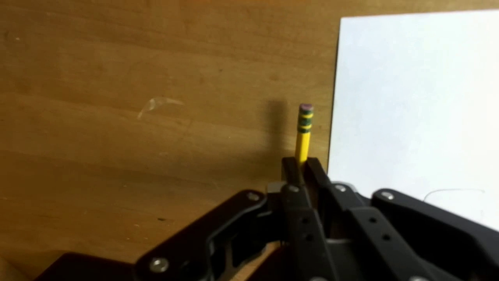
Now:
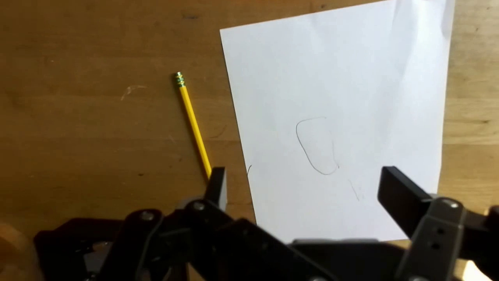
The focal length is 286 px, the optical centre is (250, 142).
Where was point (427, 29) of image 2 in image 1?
out of view
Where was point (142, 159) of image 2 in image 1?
[164, 201]
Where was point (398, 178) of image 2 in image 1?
on the gripper
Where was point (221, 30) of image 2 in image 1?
[344, 20]
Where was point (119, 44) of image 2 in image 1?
[140, 23]
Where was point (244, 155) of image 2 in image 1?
hidden
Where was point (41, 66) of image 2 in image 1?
[0, 46]
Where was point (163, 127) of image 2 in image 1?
[203, 166]
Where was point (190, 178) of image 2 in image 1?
hidden
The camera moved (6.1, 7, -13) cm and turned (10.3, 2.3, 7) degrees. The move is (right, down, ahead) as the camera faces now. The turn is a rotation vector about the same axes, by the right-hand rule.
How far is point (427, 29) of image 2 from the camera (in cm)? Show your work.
In image 1: out of view, so can't triangulate
Estimated depth ≈ 26.8 cm
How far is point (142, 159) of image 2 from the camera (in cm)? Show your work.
In image 1: (164, 201)
Lens distortion: small
With the camera's turn undone = (164, 201) rotated by (-10.3, -2.3, -7) degrees = (157, 270)
Disparity in y = 270 − 159 = 111 px
Pixels from centre = 270 − 142 = 128 px
Depth = (focal length × move down − pixels from centre × move ahead) / disparity = (286 × 7 − 128 × (-13)) / 111 = (2002 − (-1664)) / 111 = 3666 / 111 = 33.0 cm
